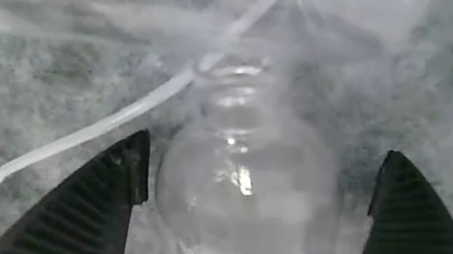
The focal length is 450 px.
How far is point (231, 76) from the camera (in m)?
0.11
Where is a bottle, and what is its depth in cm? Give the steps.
Pixel: (247, 176)
Endpoints: (157, 182), (335, 182)
Apparent size = 335 − 157 = 178 px
Actual size ≈ 4.9 cm
Depth = focal length × actual size / apparent size = 450 × 4.9 / 178 = 12.4 cm
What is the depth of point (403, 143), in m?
0.12
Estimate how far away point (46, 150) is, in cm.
12.4
